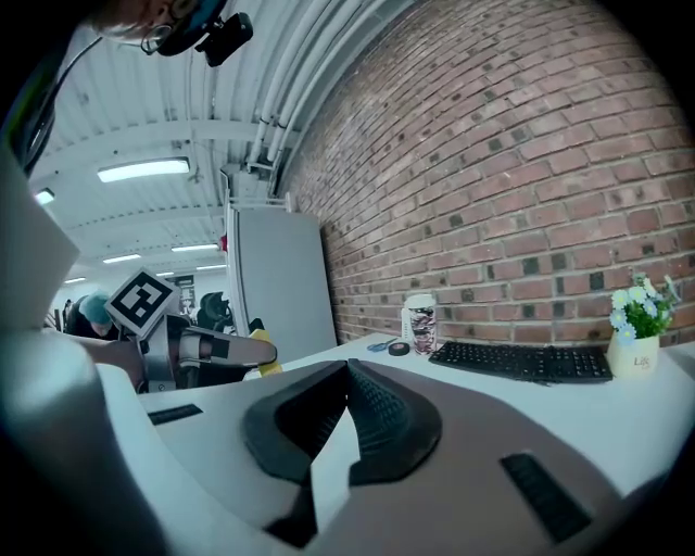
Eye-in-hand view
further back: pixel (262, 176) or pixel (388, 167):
pixel (262, 176)
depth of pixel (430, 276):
20.8 inches
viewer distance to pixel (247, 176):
65.5 inches
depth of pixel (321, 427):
2.8 inches
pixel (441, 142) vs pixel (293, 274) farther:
pixel (293, 274)
